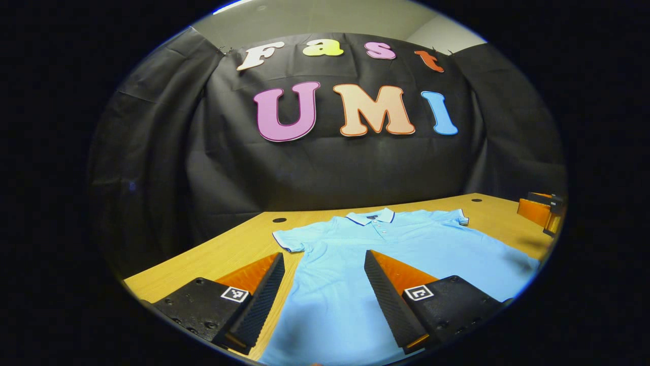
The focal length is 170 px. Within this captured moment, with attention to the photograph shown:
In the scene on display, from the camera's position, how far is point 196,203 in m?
0.64

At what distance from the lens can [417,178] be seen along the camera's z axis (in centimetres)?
62.6

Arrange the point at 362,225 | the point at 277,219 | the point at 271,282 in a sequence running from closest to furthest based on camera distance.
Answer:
the point at 271,282
the point at 362,225
the point at 277,219

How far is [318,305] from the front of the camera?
0.15 m

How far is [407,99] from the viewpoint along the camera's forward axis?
587 millimetres

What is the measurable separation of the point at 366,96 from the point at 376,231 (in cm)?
62.5

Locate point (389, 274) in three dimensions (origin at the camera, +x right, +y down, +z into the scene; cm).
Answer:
(4.5, 6.8, 9.1)

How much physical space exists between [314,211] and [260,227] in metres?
0.24

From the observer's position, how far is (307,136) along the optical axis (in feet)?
2.08

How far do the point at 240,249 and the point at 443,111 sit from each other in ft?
3.38

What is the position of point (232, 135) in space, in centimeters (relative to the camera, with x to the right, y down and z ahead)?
(-42.4, -26.9, 63.1)

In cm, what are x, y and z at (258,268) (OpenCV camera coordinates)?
(-4.9, 6.9, 10.0)

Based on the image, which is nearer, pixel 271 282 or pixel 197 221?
pixel 271 282

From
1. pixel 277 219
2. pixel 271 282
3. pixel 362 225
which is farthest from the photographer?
pixel 277 219

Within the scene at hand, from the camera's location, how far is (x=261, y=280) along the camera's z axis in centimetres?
8.3

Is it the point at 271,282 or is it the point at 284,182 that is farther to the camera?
the point at 284,182

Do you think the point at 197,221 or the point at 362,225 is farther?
the point at 197,221

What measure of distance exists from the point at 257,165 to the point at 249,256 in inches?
18.46

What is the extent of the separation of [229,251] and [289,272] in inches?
7.27

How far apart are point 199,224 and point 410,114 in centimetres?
119.8

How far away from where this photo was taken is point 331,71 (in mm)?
602

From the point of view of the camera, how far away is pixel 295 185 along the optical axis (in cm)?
66.5

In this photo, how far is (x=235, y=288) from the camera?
6.3cm
